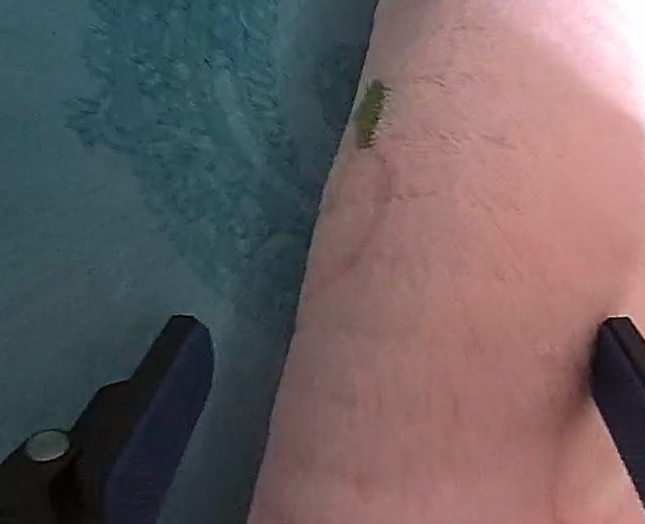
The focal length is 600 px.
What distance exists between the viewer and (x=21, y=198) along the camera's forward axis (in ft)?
0.390

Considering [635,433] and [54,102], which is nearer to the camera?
[635,433]

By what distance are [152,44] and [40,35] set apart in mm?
30

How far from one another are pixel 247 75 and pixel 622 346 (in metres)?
0.115

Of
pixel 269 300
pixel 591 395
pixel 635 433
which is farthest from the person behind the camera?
pixel 269 300

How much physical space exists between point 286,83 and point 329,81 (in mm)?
15

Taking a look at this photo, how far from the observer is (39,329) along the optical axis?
4.64 inches

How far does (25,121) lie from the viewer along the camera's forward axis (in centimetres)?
12.1

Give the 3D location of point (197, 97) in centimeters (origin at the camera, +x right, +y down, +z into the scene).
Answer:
(-3.2, -4.1, 14.7)

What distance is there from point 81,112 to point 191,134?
0.029 m

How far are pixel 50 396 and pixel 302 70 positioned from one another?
111mm

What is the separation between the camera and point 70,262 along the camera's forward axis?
12.4cm

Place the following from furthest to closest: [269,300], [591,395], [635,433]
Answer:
[269,300]
[591,395]
[635,433]

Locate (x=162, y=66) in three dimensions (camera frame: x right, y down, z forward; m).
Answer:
(-0.041, -0.048, 0.142)

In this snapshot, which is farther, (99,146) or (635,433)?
(99,146)

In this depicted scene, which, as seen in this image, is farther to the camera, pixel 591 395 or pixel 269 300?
pixel 269 300

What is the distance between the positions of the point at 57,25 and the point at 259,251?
75 mm

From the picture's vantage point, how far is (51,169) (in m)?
0.123

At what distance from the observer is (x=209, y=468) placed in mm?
135

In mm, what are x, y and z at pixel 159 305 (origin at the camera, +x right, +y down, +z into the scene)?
(-37, 11, 134)

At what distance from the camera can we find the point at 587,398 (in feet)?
0.361

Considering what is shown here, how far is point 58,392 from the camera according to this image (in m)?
0.118

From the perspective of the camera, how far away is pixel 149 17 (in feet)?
0.462
